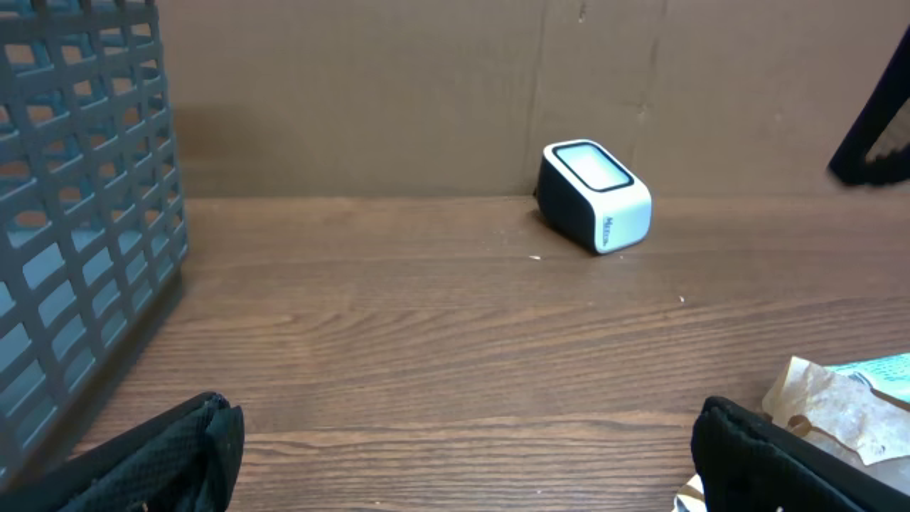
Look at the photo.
**How far ahead of the fingertips is the green packet at pixel (883, 374), measured along the gripper's pointing direction?**
0.176 metres

**Q: lateral offset of the green packet at pixel (883, 374) from the end effector's fingertips.**
right: 0.293 metres

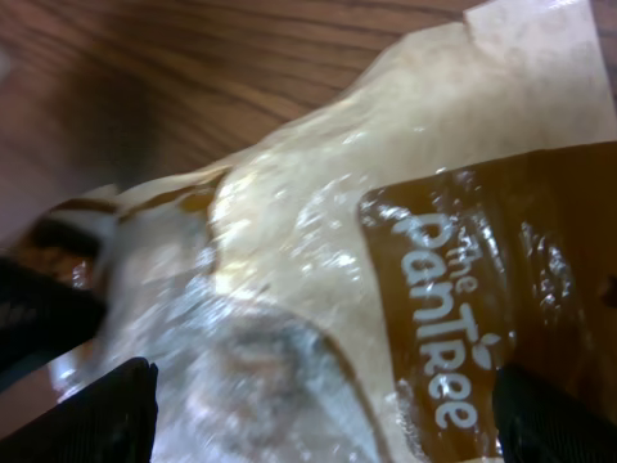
**How far ahead of the fingertips is the packet at pixel (395, 252), measured along the gripper's pointing direction?**
0.025 metres

**Q: lateral offset of the packet at pixel (395, 252) from the end effector's fingertips.**
right: 0.016 metres

